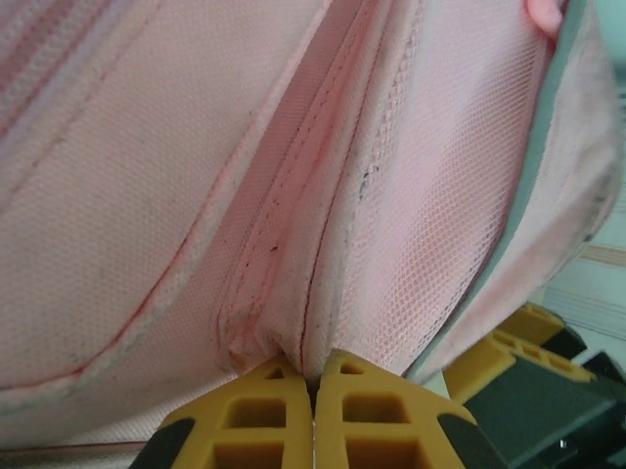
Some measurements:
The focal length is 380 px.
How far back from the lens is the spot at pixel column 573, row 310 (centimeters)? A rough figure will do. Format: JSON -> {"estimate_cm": 61}
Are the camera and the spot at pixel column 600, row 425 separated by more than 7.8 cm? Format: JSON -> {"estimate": true}
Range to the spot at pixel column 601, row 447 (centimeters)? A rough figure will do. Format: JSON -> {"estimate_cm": 15}
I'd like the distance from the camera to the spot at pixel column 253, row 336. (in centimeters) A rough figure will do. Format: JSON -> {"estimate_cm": 9}
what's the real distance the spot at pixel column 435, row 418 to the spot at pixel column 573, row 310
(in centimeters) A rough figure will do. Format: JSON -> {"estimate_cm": 69}
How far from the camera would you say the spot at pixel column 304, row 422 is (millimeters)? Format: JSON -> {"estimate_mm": 62}
